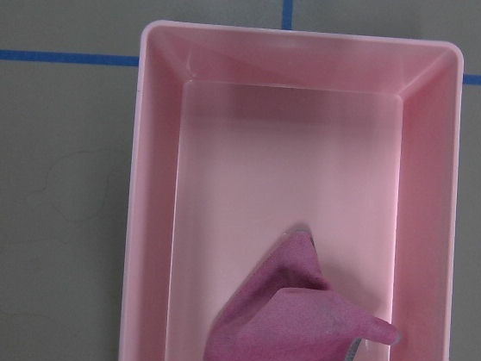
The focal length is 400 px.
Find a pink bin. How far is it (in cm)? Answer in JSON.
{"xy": [271, 133], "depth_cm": 40.1}
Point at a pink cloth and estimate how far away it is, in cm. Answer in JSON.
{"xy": [286, 335], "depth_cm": 34.3}
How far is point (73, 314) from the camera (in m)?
0.40
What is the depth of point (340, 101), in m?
0.40
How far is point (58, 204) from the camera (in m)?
0.40
